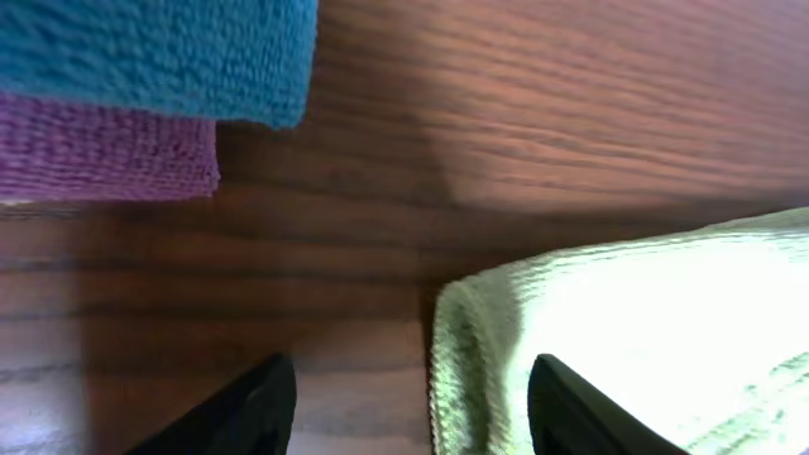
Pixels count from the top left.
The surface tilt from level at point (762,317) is 16°.
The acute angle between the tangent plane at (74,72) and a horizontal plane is 59°.
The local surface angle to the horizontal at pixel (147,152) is 55°.
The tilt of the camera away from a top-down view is 27°.
